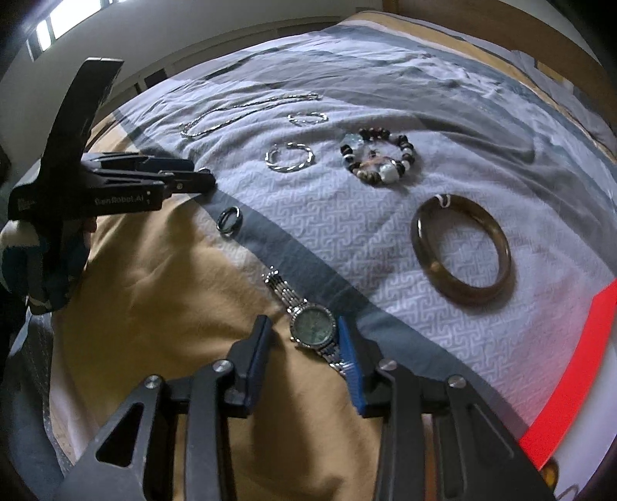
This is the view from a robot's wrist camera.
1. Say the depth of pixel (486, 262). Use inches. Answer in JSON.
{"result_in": 4.5}
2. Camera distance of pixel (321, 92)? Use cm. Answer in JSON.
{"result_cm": 24.8}
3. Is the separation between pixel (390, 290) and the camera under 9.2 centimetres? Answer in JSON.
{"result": false}
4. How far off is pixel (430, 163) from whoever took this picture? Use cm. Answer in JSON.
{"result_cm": 16.0}
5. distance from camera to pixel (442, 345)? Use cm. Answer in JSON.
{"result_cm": 9.7}
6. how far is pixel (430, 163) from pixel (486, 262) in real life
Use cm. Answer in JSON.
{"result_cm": 9.1}
